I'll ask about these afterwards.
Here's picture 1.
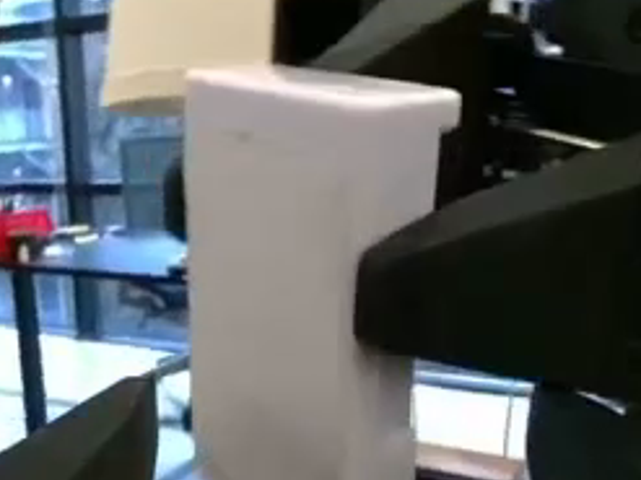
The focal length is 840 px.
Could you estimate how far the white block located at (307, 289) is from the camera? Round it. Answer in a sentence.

Measured from the camera, the white block located at (307, 289) is 0.10 m away.

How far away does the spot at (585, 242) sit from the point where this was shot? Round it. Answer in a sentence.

From where the picture was taken, the spot at (585, 242) is about 0.11 m away.

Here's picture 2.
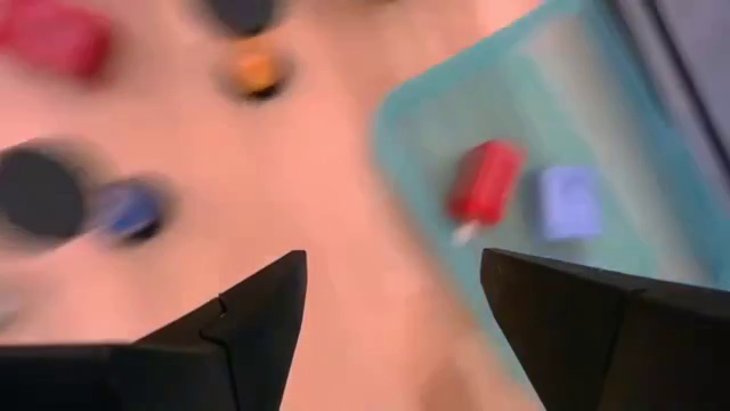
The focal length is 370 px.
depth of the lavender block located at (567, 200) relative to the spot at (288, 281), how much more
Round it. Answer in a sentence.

Depth-wise, the lavender block located at (567, 200) exceeds the spot at (288, 281) by 0.19 m.

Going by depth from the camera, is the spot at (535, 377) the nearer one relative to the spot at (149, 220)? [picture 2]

Yep

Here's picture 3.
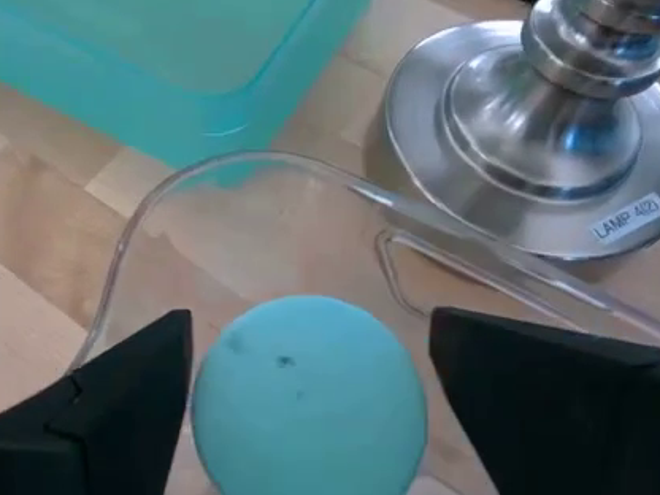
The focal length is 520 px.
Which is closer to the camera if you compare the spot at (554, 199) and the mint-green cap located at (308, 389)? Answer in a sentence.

Out of the spot at (554, 199) and the mint-green cap located at (308, 389), closest to the camera is the mint-green cap located at (308, 389).

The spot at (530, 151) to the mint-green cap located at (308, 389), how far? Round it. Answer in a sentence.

Taking depth into account, the spot at (530, 151) and the mint-green cap located at (308, 389) are 0.15 m apart.

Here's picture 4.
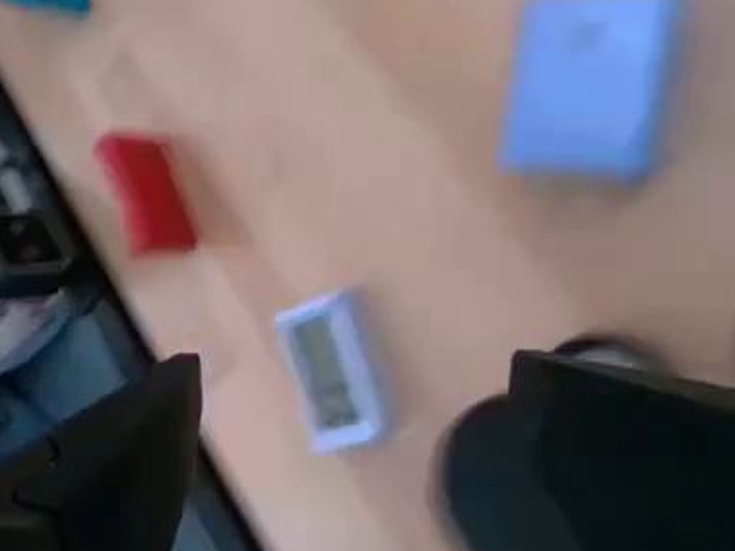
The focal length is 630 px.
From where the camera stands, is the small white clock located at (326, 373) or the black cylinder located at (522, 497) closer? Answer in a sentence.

Between the small white clock located at (326, 373) and the black cylinder located at (522, 497), the lens is nearest to the black cylinder.

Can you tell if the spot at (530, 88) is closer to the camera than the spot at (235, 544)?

Yep

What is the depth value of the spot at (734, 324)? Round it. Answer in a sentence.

From the viewpoint of this photo, the spot at (734, 324) is 0.21 m away.

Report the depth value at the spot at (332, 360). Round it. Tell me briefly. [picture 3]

The spot at (332, 360) sits 0.10 m from the camera.

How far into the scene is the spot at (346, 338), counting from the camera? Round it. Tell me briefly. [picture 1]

The depth of the spot at (346, 338) is 0.10 m.

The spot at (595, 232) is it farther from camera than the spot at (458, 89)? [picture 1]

Nope

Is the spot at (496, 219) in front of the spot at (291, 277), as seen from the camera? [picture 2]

Nope

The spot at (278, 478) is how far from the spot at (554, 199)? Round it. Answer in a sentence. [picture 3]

From the spot at (554, 199) to the spot at (278, 478) it is 0.16 m.

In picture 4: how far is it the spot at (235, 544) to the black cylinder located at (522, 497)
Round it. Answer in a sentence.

The real-world distance between the spot at (235, 544) and the black cylinder located at (522, 497) is approximately 0.21 m.

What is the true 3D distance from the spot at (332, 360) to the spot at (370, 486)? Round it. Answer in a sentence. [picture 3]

The distance from the spot at (332, 360) to the spot at (370, 486) is 0.02 m.

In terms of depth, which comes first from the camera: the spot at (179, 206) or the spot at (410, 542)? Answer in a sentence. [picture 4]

Of the spot at (179, 206) and the spot at (410, 542), the shallower in depth is the spot at (410, 542).

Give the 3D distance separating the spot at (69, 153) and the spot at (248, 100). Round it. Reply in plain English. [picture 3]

Straight-line distance, the spot at (69, 153) to the spot at (248, 100): 0.11 m.

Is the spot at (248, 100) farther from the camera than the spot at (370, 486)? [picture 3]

Yep

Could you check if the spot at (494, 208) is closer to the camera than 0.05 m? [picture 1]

Nope

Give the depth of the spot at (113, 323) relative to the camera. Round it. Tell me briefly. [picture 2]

The spot at (113, 323) sits 0.24 m from the camera.

